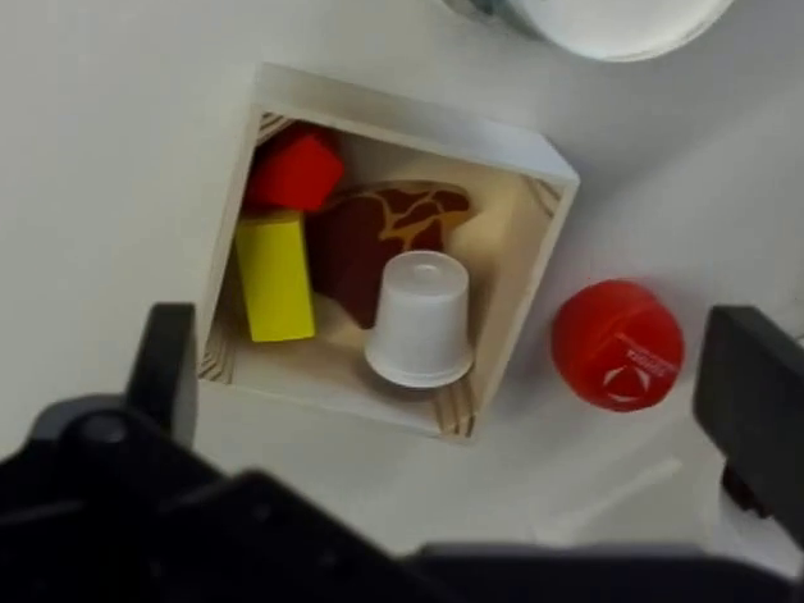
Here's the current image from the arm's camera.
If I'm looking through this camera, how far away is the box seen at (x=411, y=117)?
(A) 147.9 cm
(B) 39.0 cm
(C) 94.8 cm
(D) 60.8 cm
(B) 39.0 cm
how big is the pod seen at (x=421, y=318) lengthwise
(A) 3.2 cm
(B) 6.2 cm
(B) 6.2 cm
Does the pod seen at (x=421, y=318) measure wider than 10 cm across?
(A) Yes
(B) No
(B) No
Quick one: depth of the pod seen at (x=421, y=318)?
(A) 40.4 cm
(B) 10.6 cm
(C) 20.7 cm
(A) 40.4 cm
